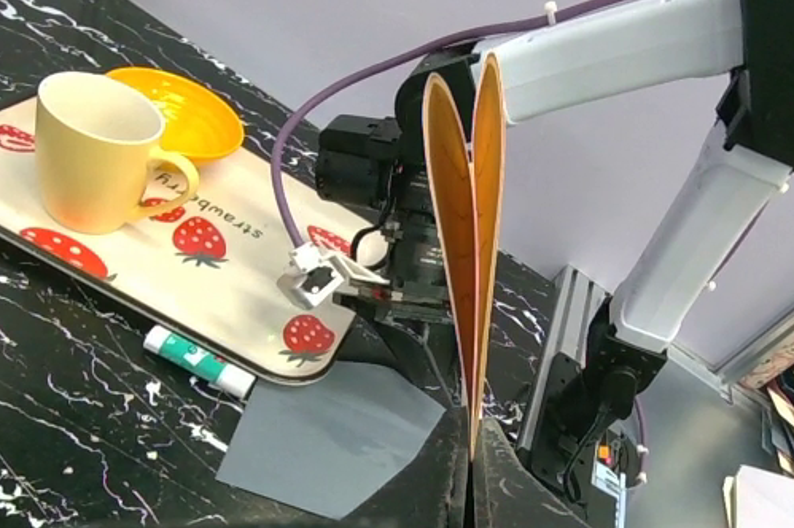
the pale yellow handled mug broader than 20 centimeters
no
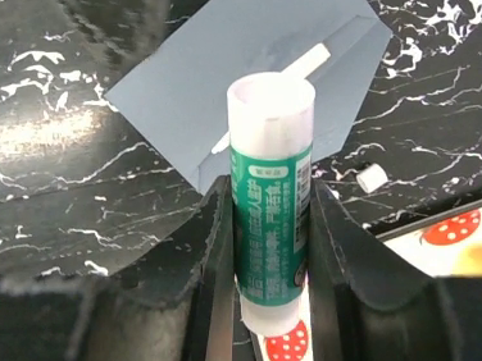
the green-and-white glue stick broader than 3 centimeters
no
